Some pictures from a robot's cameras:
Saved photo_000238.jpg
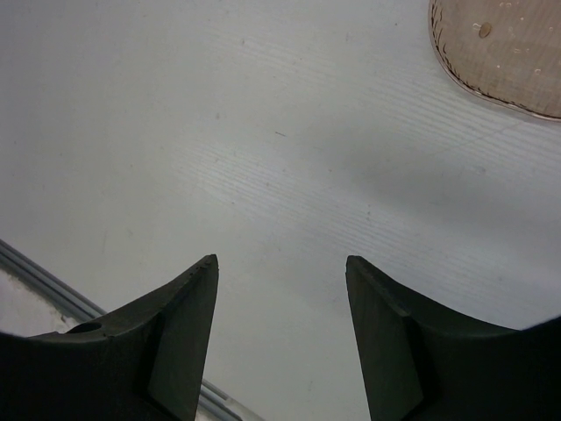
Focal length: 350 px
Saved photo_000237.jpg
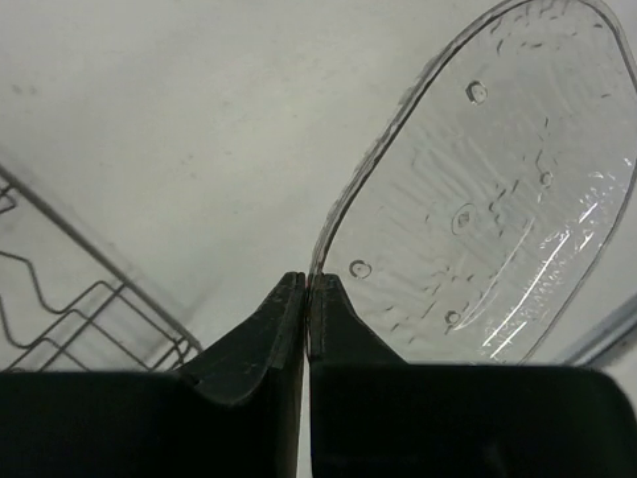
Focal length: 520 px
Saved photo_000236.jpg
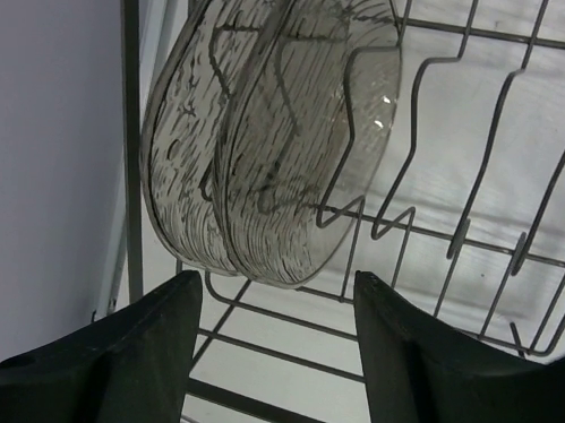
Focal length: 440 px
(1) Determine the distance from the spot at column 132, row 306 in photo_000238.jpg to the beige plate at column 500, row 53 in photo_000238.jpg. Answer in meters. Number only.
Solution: 0.238
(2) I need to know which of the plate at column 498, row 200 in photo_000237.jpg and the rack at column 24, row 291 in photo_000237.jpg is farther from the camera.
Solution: rack
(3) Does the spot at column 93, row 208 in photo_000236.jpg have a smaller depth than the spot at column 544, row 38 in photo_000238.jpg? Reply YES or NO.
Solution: NO
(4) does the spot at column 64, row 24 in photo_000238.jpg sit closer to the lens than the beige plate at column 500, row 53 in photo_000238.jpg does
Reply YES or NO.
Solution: NO
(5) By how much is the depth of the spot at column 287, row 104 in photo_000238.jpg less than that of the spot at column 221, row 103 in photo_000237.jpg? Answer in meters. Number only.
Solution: 0.150
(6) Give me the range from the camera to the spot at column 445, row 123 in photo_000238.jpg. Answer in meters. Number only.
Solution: 0.231
